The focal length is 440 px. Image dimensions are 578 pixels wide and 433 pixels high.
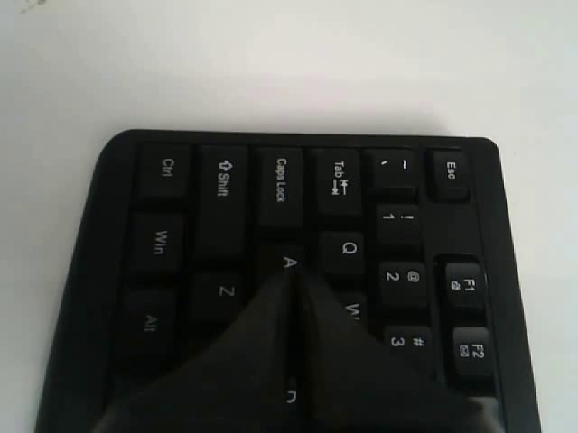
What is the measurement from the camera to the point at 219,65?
0.593ft

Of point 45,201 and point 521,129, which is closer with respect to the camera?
point 45,201

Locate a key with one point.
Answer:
(289, 262)

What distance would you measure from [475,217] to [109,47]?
0.502 ft

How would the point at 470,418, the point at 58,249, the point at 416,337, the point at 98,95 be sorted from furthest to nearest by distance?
the point at 98,95 → the point at 58,249 → the point at 416,337 → the point at 470,418

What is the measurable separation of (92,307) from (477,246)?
0.397ft

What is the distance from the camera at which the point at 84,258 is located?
14.0 cm

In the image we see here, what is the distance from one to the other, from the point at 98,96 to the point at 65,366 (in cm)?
9.9

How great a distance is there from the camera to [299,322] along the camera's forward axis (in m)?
0.100

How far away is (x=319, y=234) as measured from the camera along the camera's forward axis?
14.0 cm

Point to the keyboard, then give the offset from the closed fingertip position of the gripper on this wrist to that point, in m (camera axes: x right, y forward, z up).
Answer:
[227, 180], offset (-0.022, 0.025, 0.039)

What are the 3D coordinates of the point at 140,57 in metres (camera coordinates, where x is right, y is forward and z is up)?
(-0.059, 0.180, 0.056)

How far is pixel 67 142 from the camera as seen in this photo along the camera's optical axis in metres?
0.166

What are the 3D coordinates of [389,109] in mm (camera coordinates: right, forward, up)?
(40, 178, 35)

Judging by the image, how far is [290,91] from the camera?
0.179 m

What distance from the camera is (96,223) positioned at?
0.143 m

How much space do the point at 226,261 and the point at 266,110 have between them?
6.7 cm

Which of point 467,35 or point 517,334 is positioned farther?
point 467,35

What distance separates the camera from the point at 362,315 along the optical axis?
133mm
